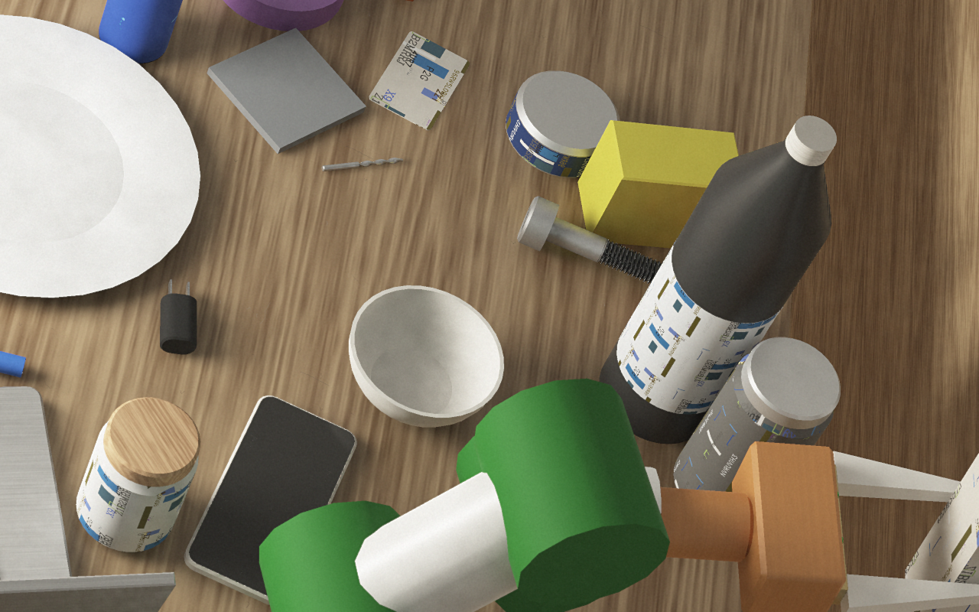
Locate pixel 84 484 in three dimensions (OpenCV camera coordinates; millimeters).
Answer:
(-267, 118, 1927)

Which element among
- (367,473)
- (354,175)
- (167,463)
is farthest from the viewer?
(354,175)

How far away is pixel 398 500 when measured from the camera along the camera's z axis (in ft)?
6.684

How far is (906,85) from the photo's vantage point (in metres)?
2.669

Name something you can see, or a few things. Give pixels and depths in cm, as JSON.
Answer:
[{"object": "bolt", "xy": [580, 241], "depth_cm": 219.4}, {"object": "card", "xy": [419, 80], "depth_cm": 227.5}]

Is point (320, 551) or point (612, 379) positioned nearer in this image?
point (320, 551)

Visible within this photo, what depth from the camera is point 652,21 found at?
94.21 inches

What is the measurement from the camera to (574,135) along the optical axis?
7.360 feet

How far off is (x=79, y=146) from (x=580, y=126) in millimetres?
389

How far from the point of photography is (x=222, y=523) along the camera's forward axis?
1.973m

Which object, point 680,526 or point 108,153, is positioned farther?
point 108,153

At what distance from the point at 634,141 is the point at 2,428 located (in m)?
0.537

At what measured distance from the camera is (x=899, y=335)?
8.134ft

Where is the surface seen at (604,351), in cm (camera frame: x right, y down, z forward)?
(8.6, 3.4, 217.3)

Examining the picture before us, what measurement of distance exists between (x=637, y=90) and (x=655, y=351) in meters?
0.339

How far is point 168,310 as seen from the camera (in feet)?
6.728

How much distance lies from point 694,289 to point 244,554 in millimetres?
358

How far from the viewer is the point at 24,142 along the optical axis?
2.117 meters
